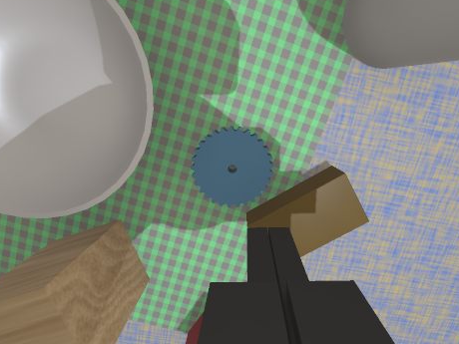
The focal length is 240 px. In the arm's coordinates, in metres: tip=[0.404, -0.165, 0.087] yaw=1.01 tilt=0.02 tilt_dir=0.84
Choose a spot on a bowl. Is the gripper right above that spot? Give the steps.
Bowl: at (34, 96)
Going straight down, the gripper lands at: (262, 222)
Error right in the image: about -0.136 m
Error up in the image: about 0.077 m
Image right, in the arm's axes = (cos(yaw), sin(yaw)) = (cos(1.01), sin(1.01)) = (0.532, 0.847)
Image up, in the arm's axes = (-sin(yaw), cos(yaw)) = (-0.847, 0.532)
Move = error right * image right + error up * image up = -0.136 * (0.532, 0.847) + 0.077 * (-0.847, 0.532) = (-0.138, -0.074) m
Target = tip + move = (0.404, -0.165) + (-0.138, -0.074) = (0.266, -0.239) m
Distance to move = sqrt((-0.138)^2 + (-0.074)^2) = 0.157 m
Lined up (within 0.02 m)? 0.157 >= 0.02, so no
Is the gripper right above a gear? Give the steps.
Gear: at (226, 155)
Going straight down, the gripper lands at: (262, 222)
Error right in the image: about -0.021 m
Error up in the image: about 0.040 m
Image right, in the arm's axes = (cos(yaw), sin(yaw)) = (cos(1.01), sin(1.01)) = (0.532, 0.847)
Image up, in the arm's axes = (-sin(yaw), cos(yaw)) = (-0.847, 0.532)
Move = error right * image right + error up * image up = -0.021 * (0.532, 0.847) + 0.040 * (-0.847, 0.532) = (-0.045, 0.003) m
Target = tip + move = (0.404, -0.165) + (-0.045, 0.003) = (0.359, -0.162) m
Distance to move = sqrt((-0.045)^2 + 0.003^2) = 0.045 m
Lined up (within 0.02 m)? 0.045 >= 0.02, so no
